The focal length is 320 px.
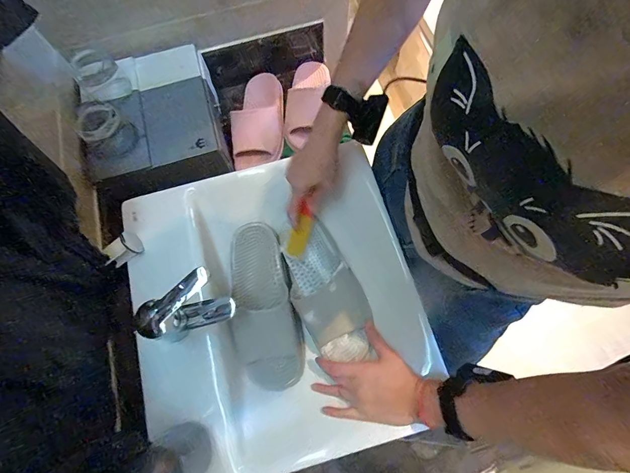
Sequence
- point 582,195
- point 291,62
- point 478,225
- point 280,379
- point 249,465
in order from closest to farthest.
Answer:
point 582,195
point 478,225
point 249,465
point 280,379
point 291,62

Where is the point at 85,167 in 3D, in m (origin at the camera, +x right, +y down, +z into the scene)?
(-0.375, -0.112, 0.525)

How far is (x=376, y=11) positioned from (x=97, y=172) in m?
0.486

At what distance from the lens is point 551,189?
176mm

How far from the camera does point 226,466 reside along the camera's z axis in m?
0.435

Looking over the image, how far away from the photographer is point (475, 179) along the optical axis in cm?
22.1

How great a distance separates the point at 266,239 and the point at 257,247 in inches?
0.84

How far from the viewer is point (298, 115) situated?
0.647 meters

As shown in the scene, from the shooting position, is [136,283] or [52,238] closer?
[52,238]

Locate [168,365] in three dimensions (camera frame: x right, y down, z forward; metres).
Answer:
(-0.213, 0.188, 0.468)

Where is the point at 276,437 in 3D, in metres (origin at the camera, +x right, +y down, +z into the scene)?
(-0.055, 0.285, 0.457)

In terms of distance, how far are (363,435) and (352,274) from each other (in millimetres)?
221

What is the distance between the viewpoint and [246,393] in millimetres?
488

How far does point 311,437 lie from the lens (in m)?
0.454

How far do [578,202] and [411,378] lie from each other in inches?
12.85

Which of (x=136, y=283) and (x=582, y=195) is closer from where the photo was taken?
(x=582, y=195)

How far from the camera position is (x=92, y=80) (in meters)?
0.575

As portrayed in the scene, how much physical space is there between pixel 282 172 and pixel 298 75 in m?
0.306

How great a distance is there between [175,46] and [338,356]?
0.648 m

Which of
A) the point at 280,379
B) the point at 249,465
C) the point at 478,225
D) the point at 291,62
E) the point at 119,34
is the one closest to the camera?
the point at 478,225

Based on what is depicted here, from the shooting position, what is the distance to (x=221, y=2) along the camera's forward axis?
59.4 cm

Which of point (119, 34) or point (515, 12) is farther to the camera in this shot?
point (119, 34)

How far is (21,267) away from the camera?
16.53 inches
